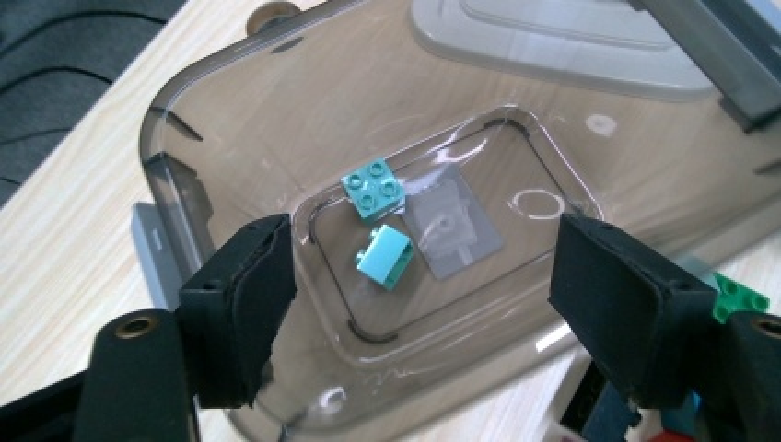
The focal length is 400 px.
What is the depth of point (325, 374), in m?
0.252
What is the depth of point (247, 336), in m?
0.074
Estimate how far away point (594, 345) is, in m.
0.086
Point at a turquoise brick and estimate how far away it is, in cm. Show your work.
Location: (373, 188)
Edge pixels: (352, 203), (395, 178)
Size in the image = sqrt((395 - 352)^2 + (203 - 178)^2) = 50 px
Actual size ≈ 3.2 cm
Distance from the camera = focal length * actual size / size in the image = 400 * 3.2 / 50 = 25.6 cm
